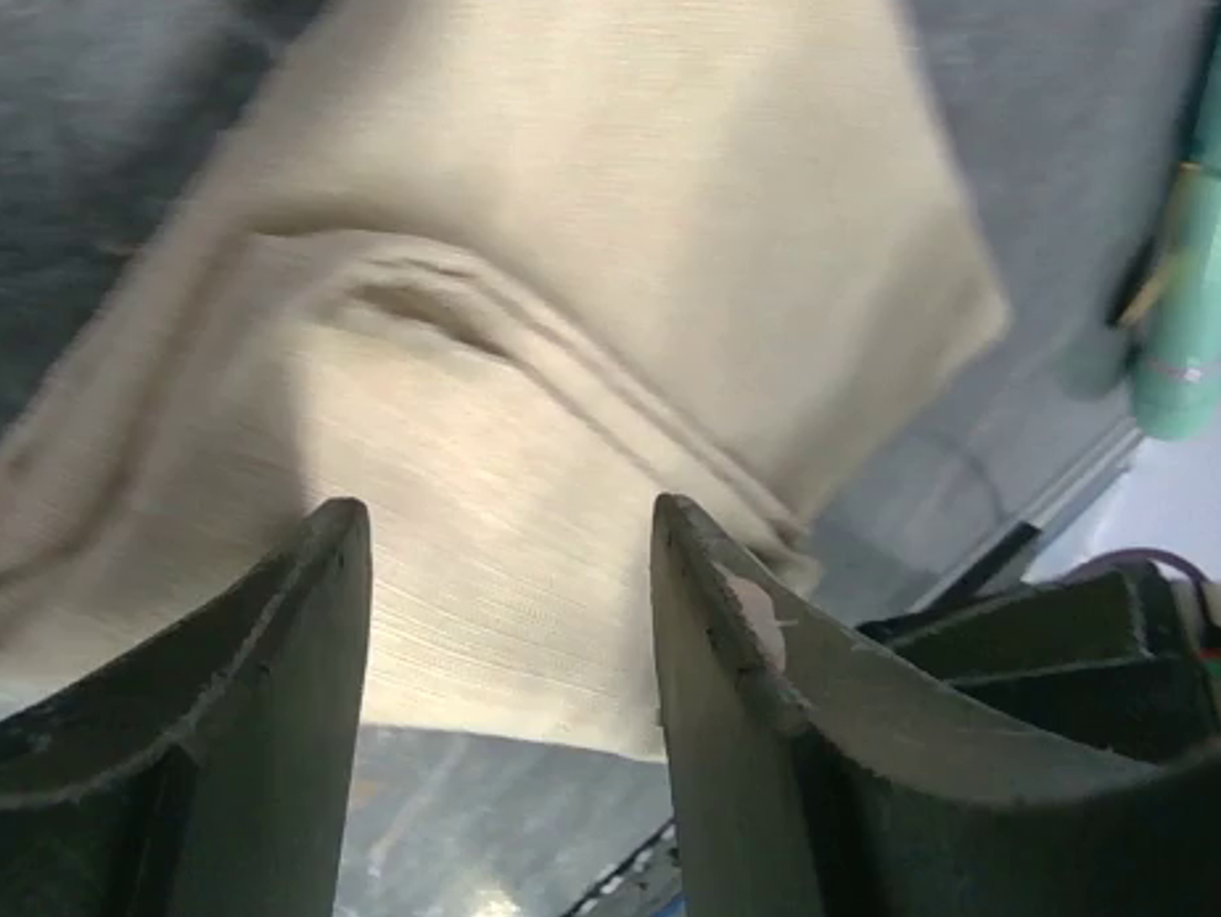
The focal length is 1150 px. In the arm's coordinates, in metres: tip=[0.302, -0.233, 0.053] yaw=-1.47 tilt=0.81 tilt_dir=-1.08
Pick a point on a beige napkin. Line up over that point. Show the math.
Beige napkin: at (561, 273)
Spot straight below the gripper: (358, 419)
Gap right in the image ~ 0.045 m
Gap up in the image ~ 0.006 m
Image right, in the arm's axes = (cos(yaw), sin(yaw)) = (cos(-1.47), sin(-1.47)) = (0.101, -0.995)
Image up, in the arm's axes = (-sin(yaw), cos(yaw)) = (0.995, 0.101)
Move = gap right * image right + gap up * image up = 0.045 * (0.101, -0.995) + 0.006 * (0.995, 0.101) = (0.011, -0.044) m
Goal = tip + move = (0.302, -0.233) + (0.011, -0.044) = (0.313, -0.277) m
Length of the move = sqrt(0.011**2 + (-0.044)**2) = 0.045 m
Lined up already (within 0.02 m)? 0.045 >= 0.02, so no
